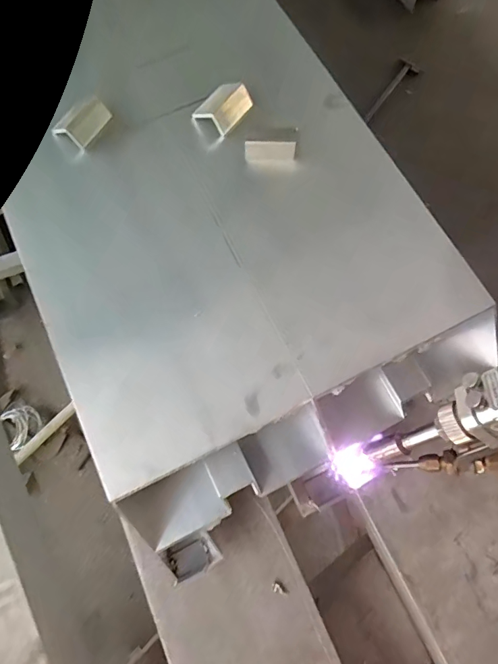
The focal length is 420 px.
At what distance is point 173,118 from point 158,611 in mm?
408

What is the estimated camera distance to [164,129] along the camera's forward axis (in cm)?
36.0

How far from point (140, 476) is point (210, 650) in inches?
6.46

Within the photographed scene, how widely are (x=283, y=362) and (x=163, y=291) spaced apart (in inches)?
4.11

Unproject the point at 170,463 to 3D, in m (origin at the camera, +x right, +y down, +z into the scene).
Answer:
(-0.053, 0.089, 0.281)

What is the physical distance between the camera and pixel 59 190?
0.339 meters

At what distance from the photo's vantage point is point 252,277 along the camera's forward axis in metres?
0.319

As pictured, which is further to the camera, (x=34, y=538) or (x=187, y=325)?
(x=34, y=538)

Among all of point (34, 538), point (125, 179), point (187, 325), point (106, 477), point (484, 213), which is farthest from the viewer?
point (484, 213)

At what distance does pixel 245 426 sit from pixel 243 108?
0.262 metres

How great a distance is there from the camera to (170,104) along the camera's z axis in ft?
1.208

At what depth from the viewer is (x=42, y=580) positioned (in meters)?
0.444

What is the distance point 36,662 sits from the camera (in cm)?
32.5

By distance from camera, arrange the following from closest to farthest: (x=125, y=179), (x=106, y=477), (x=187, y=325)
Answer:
(x=106, y=477) < (x=187, y=325) < (x=125, y=179)

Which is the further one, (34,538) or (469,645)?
(34,538)

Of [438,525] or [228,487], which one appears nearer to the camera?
[228,487]

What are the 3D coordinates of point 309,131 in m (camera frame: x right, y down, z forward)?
(0.051, -0.168, 0.350)

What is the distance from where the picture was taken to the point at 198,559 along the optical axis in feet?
1.070

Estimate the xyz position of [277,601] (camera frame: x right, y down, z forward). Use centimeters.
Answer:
(2.2, 21.6, 33.5)

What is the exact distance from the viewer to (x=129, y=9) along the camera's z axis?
1.259 feet

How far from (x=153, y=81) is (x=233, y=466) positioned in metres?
0.338

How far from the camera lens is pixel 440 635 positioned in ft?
1.060

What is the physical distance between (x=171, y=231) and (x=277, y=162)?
10.5cm
